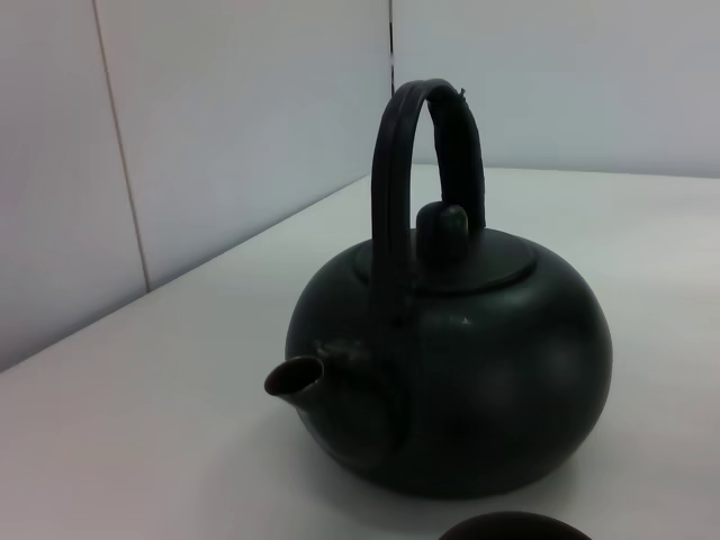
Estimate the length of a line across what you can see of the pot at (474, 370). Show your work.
Actual size ≈ 11.7 cm
Edges: (343, 252), (610, 373)
Apparent size = √((610 - 343)² + (373 - 252)²) = 293 px
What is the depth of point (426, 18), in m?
0.77
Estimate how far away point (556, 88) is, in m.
0.73
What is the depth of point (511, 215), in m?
0.61
